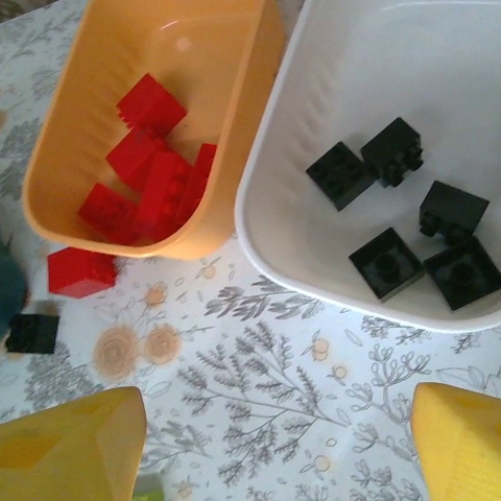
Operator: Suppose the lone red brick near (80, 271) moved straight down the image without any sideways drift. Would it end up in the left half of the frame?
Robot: yes
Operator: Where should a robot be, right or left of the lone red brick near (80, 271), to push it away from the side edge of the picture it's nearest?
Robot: left
